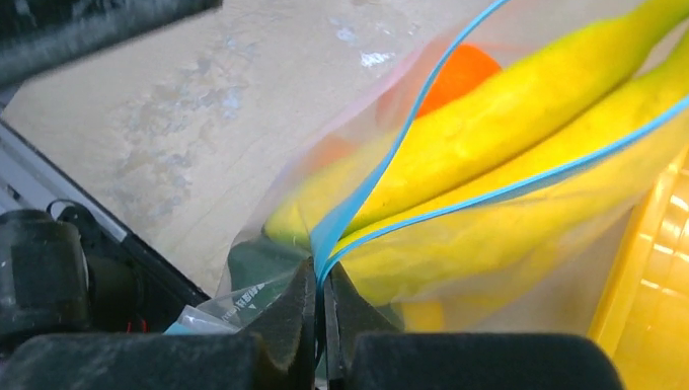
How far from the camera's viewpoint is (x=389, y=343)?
0.034 m

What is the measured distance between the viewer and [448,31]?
1.202 ft

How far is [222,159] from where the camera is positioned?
0.393m

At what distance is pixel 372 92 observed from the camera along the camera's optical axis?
370 millimetres

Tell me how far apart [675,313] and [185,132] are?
409 millimetres

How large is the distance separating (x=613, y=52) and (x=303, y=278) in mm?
128

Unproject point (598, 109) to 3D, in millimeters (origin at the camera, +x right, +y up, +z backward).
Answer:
(87, 29, -154)

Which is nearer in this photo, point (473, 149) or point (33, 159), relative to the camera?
point (473, 149)

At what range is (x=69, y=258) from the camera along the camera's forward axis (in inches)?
10.69

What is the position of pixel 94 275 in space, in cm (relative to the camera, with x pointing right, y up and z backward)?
(-18.6, -5.9, -31.7)

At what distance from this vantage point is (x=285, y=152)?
1.256 ft

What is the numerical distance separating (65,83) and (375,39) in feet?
1.076

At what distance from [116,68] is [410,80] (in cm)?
30.1

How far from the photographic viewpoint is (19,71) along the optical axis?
0.051 metres

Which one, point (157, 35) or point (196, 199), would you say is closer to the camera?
point (196, 199)

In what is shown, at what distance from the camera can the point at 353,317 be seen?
3.60 inches

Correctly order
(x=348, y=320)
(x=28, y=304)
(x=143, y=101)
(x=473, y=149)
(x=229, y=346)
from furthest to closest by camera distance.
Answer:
(x=143, y=101) → (x=28, y=304) → (x=473, y=149) → (x=348, y=320) → (x=229, y=346)

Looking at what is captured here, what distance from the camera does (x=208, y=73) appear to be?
415 mm

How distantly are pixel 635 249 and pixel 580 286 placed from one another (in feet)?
0.213

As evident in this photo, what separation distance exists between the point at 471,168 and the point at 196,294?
0.944 ft

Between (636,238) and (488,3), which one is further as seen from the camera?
(488,3)

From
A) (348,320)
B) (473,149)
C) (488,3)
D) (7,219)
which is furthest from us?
(488,3)

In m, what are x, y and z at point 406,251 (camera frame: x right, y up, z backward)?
(0.022, -0.020, -0.157)
